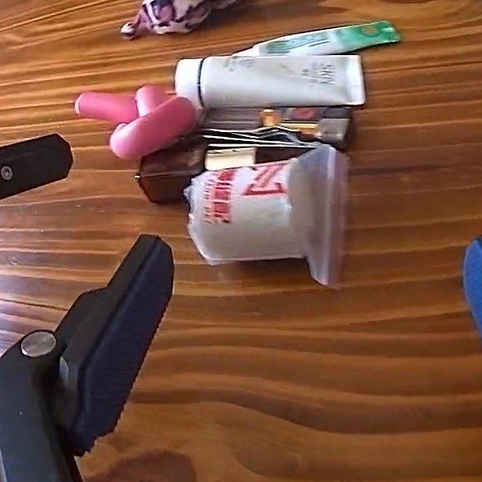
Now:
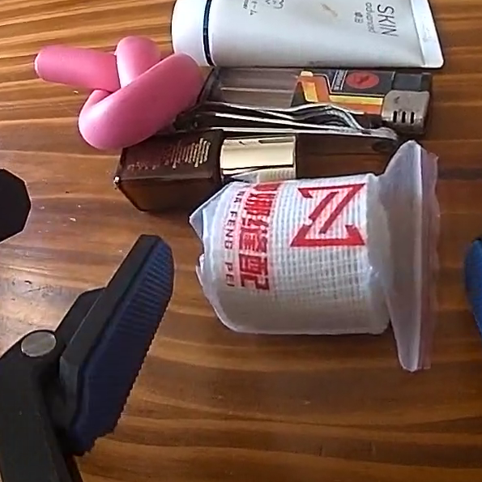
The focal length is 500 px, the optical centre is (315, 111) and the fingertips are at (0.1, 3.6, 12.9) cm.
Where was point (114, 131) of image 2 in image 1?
[135, 145]
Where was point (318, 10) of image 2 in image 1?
[278, 68]
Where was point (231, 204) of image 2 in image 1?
[209, 176]
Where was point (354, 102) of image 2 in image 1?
[297, 126]
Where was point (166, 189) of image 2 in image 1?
[170, 182]
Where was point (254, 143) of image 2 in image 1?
[229, 152]
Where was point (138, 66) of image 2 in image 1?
[152, 103]
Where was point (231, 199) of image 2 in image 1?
[209, 175]
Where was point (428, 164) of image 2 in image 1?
[340, 160]
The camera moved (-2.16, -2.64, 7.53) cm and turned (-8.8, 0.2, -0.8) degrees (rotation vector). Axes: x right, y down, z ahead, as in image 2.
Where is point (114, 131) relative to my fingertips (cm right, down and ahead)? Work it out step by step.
Match in image 1: (135, 145)
Lens distortion: significant, but it mostly cancels in the depth
Corrected for the turn = (135, 145) rotated by (8.8, -0.2, 0.8) degrees = (133, 66)
Disparity in y = 66 - 131 = -65 px
Pixels from centre = 66 - 111 = -45 px
Depth = (focal length · move down - pixels from centre · move ahead) / disparity = (500 · (-2.64) - (-45) · 7.53) / (-65) = (-1320 - (-338.85)) / (-65) = -981.15 / (-65) = 15.1 cm
Right of the camera ≈ -6.4 cm
Down from the camera ≈ 0.6 cm
From the fingertips = (right, down, depth) - fingertips = (-6.4, 0.6, 15.1) - (0.1, 3.6, 12.9) = (-6.5, -3.0, 2.2) cm
Would the fingertips close on that exact spot? no
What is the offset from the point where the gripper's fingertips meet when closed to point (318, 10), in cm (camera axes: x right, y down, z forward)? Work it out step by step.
Match in image 1: (278, 68)
Lens distortion: small
Corrected for the turn = (278, 68) rotated by (8.8, -0.2, 0.8) degrees = (276, -12)
Disparity in x = 276 - 318 = -42 px
Pixels from centre = 276 - 315 = -39 px
Depth = (focal length · move right - pixels from centre · move ahead) / disparity = (500 · (-2.16) - (-39) · 7.53) / (-42) = (-1080 - (-293.67)) / (-42) = -786.33 / (-42) = 18.7 cm
Right of the camera = (x - centre x) · depth / focal length = (318 - 315) · 18.7 / 500 = 0.1 cm
Down from the camera = (y - centre y) · depth / focal length = (10 - 111) · 18.7 / 500 = -3.8 cm
From the fingertips = (right, down, depth) - fingertips = (0.1, -3.8, 18.7) - (0.1, 3.6, 12.9) = (0.0, -7.4, 5.8) cm
Would the fingertips close on that exact spot? no
